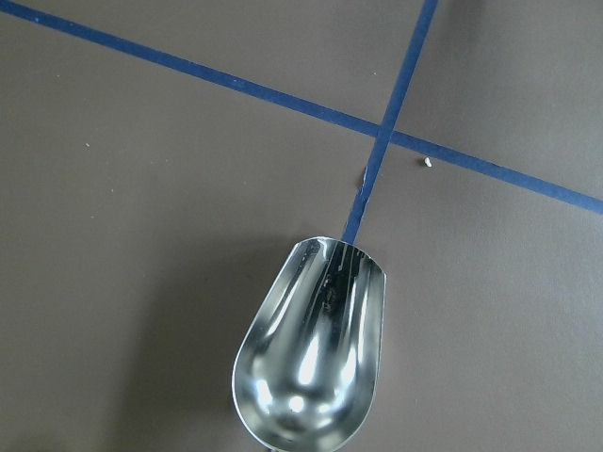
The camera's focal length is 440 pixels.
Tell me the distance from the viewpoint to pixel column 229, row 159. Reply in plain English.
Somewhere near 33.9 cm.
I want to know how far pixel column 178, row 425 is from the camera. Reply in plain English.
33.6 cm or so.
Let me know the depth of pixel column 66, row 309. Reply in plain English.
Roughly 33.9 cm from the viewpoint.
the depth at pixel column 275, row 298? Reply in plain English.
About 30.9 cm.
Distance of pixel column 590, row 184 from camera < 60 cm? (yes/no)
yes
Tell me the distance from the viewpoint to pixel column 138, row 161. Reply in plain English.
I'd estimate 34.0 cm.
